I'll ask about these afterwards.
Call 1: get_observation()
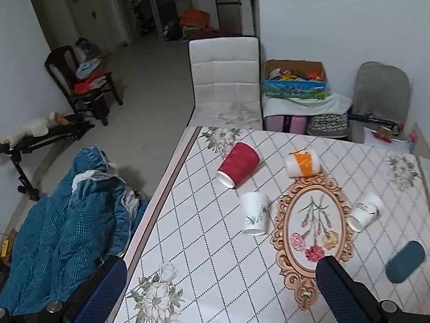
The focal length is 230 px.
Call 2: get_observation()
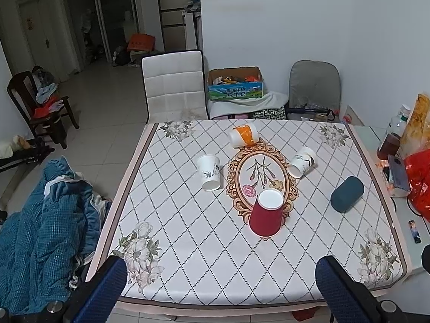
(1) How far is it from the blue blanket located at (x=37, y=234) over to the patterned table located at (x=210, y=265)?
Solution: They're about 38.9 in apart.
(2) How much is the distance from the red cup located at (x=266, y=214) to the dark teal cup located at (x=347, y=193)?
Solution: Close to 10.3 in.
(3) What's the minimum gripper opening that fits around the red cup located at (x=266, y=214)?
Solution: I'd estimate 3.0 in.
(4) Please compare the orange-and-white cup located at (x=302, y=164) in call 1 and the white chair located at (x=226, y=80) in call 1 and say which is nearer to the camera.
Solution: The orange-and-white cup is in front.
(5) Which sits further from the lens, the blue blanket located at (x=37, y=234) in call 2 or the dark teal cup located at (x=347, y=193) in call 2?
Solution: Farther: the blue blanket
